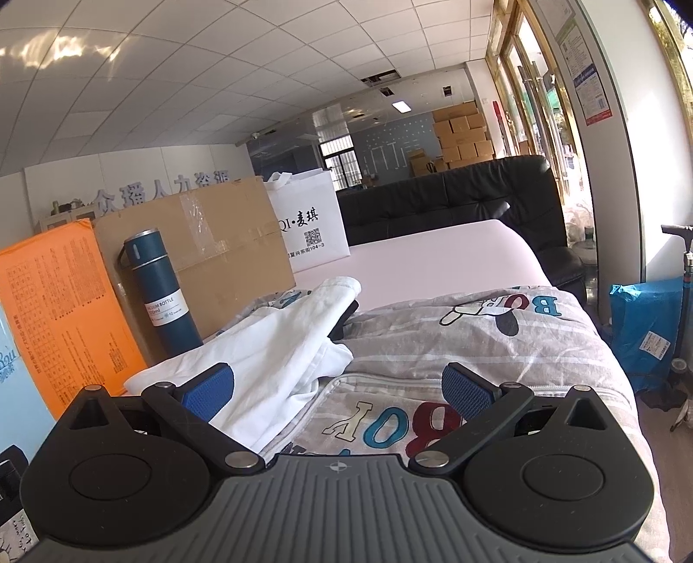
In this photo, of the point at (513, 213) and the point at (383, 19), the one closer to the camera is the point at (513, 213).
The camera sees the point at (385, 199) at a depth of one hundred eighty-four centimetres.
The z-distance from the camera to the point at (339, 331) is thirty-four centimetres.
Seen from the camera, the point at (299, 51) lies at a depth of two hundred seventy-eight centimetres.
